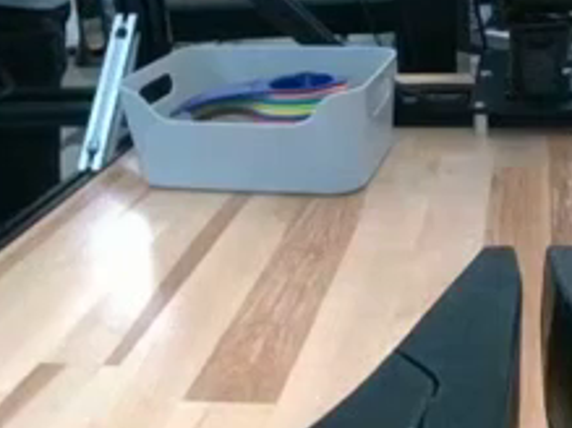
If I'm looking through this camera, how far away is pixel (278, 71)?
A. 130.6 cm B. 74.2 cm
B. 74.2 cm
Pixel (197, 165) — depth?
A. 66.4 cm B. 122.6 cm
A. 66.4 cm
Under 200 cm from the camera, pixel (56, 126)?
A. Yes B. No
A. Yes
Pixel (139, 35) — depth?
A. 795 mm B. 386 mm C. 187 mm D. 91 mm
A. 795 mm
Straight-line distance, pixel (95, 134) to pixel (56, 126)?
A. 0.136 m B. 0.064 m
A. 0.136 m
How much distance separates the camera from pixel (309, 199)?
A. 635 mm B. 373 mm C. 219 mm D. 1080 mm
A. 635 mm
